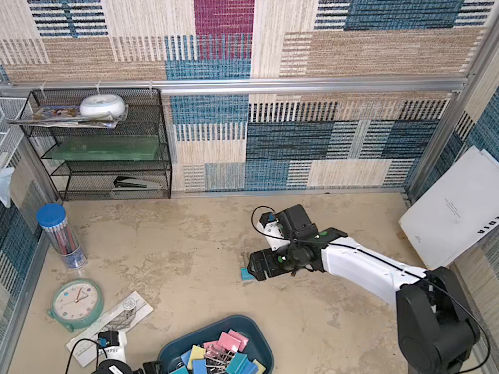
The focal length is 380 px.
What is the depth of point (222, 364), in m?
0.850
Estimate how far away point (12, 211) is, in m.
1.039
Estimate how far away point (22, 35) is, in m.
0.860
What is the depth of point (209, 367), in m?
0.847
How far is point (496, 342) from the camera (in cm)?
91.4
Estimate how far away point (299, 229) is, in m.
0.760
